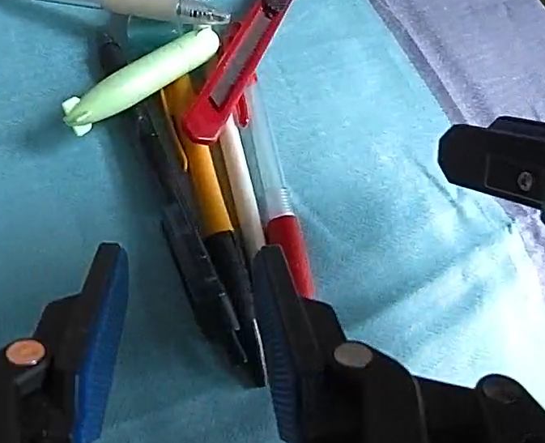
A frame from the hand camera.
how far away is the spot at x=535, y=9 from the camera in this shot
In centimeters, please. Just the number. 27.8
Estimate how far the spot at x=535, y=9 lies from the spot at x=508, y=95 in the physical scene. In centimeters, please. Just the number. 9.8
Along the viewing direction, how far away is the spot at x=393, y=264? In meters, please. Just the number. 0.185
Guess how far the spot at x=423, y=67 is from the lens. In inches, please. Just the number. 8.9
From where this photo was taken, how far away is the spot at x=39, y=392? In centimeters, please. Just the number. 7.5
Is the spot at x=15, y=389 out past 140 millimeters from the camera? Nope
